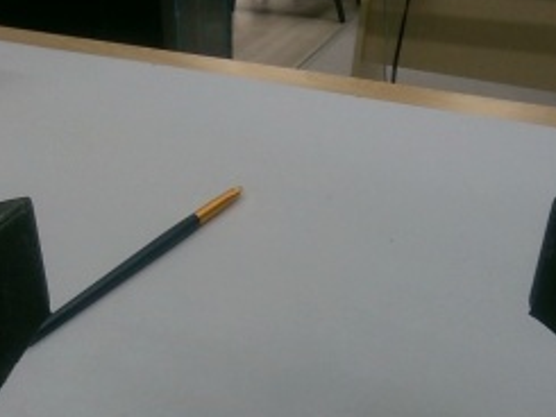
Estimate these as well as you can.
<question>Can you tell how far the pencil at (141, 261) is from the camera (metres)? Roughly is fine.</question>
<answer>0.24 metres</answer>
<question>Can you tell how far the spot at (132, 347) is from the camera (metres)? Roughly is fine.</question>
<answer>0.20 metres</answer>
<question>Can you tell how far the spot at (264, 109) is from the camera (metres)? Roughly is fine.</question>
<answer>0.40 metres</answer>
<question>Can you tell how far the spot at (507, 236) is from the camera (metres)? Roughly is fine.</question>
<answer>0.27 metres</answer>
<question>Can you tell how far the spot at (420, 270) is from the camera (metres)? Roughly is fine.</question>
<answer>0.24 metres</answer>
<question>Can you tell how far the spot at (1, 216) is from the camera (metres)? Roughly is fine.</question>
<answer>0.07 metres</answer>
